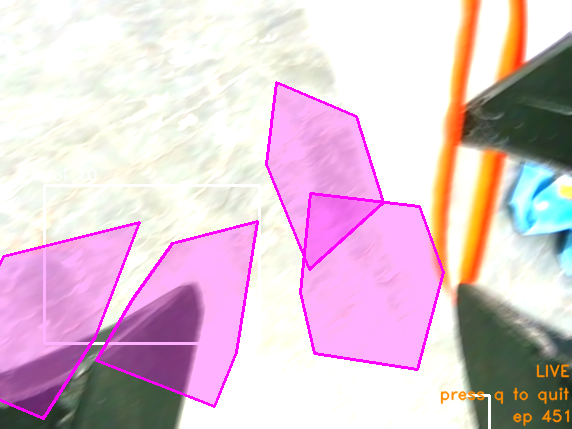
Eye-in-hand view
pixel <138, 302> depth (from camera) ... 30.0 centimetres
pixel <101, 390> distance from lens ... 8.8 centimetres
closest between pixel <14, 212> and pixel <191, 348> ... pixel <191, 348>
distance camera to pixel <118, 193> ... 31.7 centimetres
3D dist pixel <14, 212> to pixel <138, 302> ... 8.7 centimetres
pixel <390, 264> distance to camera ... 40.3 centimetres
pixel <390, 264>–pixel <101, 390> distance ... 34.0 centimetres
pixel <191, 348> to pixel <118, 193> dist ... 19.8 centimetres
